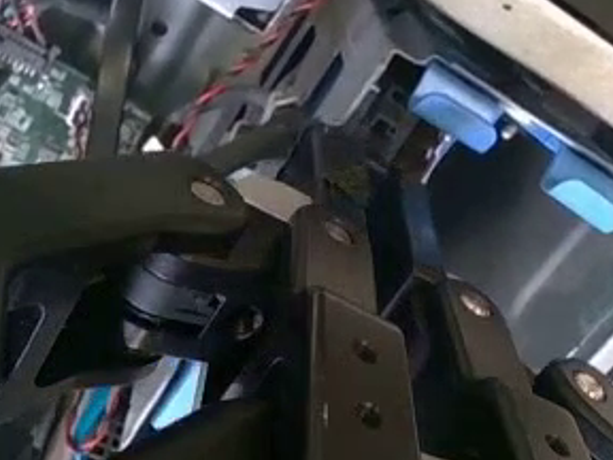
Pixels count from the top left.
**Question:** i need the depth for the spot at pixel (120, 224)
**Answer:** Close to 10 centimeters.

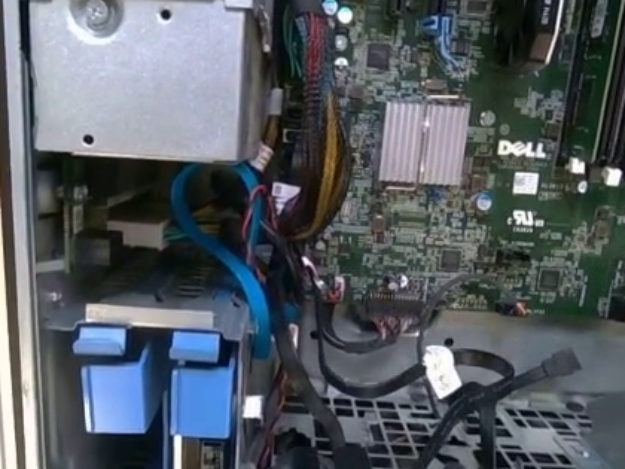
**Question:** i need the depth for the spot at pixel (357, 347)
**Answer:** Close to 34 centimeters.

